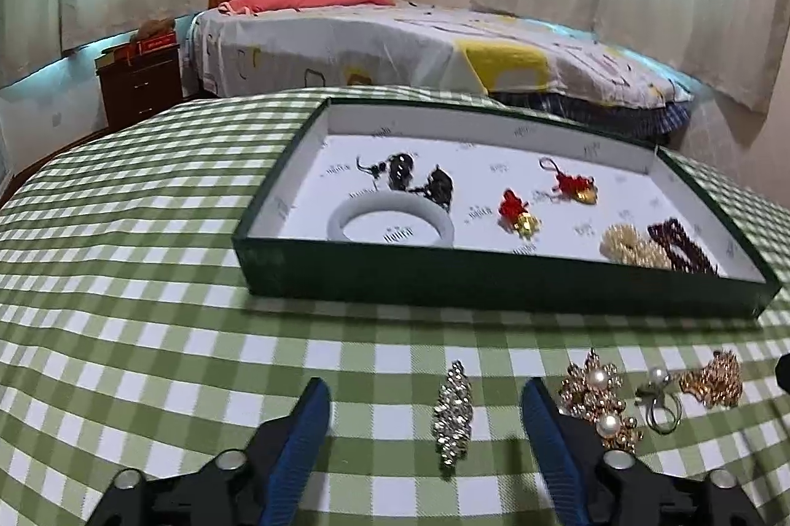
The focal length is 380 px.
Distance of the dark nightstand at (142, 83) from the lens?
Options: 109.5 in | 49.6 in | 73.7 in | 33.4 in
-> 49.6 in
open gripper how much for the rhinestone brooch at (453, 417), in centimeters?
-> 1.5 cm
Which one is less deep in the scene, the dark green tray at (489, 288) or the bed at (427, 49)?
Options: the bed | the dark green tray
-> the dark green tray
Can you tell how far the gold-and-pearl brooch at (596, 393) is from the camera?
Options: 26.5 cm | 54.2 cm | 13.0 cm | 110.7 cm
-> 13.0 cm
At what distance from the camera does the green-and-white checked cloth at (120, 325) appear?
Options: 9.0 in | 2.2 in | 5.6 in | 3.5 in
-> 5.6 in
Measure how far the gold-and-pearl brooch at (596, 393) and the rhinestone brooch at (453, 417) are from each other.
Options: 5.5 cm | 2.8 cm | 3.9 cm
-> 5.5 cm
